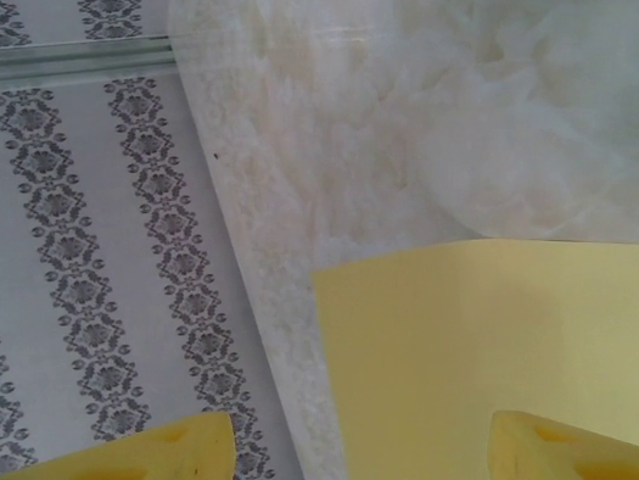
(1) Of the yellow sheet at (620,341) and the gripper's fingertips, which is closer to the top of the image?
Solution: The yellow sheet at (620,341).
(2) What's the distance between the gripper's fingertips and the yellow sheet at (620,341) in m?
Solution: 0.103 m.
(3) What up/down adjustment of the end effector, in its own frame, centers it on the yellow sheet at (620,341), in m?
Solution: Down by 0.020 m.
